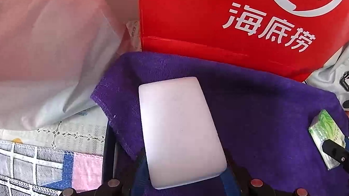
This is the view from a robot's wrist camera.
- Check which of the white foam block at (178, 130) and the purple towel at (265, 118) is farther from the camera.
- The purple towel
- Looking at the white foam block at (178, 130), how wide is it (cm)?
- 4.8 cm
